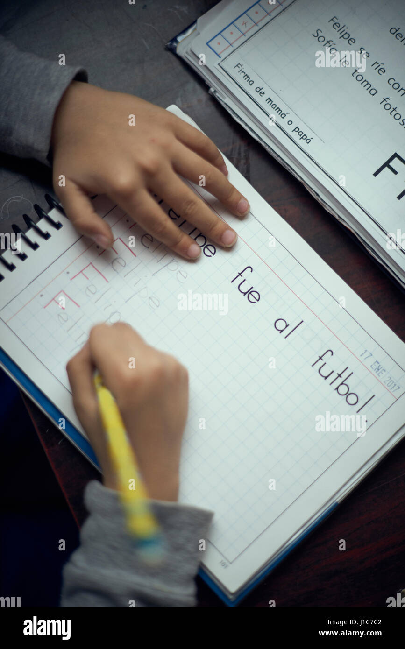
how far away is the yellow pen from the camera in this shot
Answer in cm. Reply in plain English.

It's roughly 32.4 cm from the lens.

